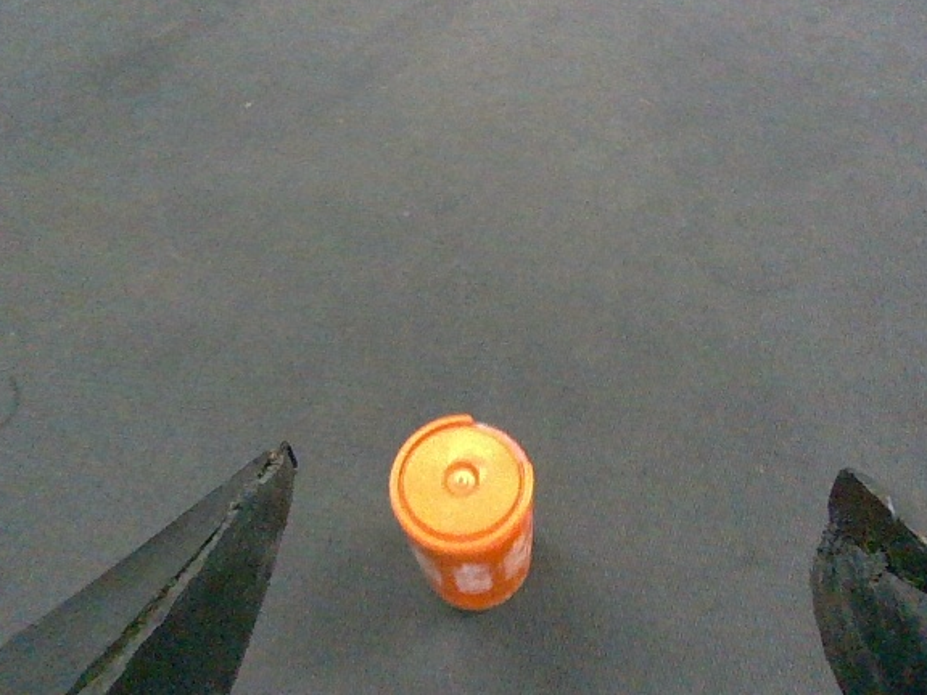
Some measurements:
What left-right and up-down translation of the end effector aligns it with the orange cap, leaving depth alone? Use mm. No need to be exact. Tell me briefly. You'd go 16 millimeters left and 76 millimeters down.
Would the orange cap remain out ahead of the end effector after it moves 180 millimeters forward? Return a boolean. false
